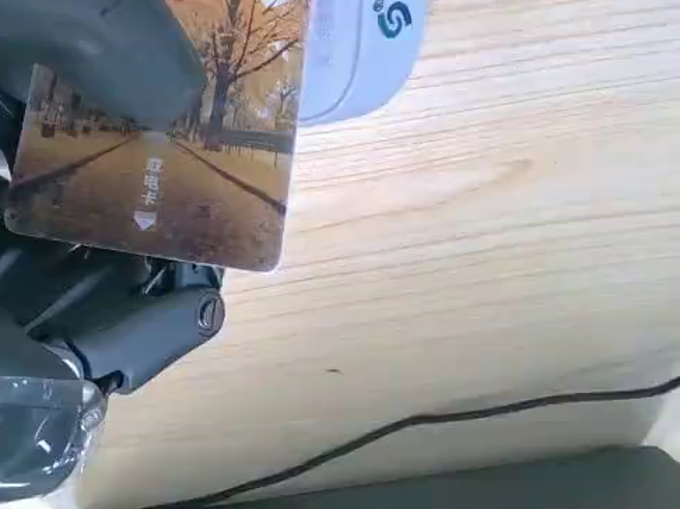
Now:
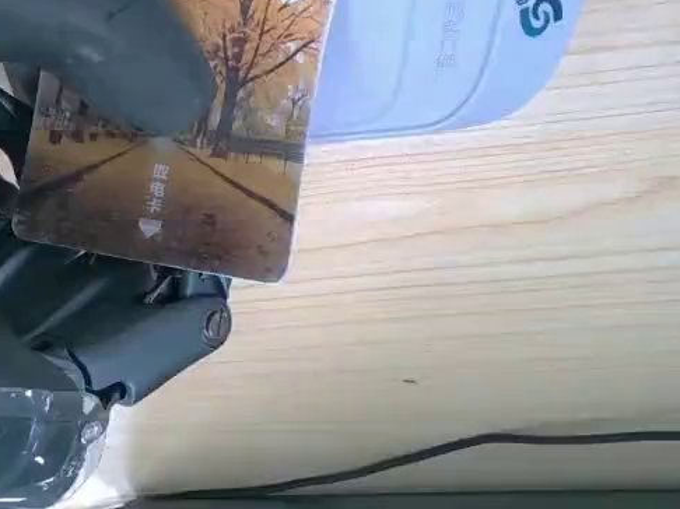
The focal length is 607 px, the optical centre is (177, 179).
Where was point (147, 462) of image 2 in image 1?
[102, 481]
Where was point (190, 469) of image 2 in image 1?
[137, 486]
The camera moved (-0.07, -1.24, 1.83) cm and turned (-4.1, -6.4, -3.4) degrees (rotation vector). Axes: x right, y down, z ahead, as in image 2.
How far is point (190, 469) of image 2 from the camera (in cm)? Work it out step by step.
Same point in image 1: (137, 486)
Lens distortion: small
Without the rotation = (137, 486) rotated by (4.1, 6.4, 3.4) degrees = (189, 432)
Disparity in y = 432 − 469 = -37 px
Pixels from centre = 432 − 179 = 253 px
Depth = (focal length × move down − pixels from centre × move ahead) ÷ disparity = (607 × (-1.24) − 253 × 1.83) ÷ (-37) = (-752.68 − 462.99) ÷ (-37) = -1215.67 ÷ (-37) = 32.9 cm
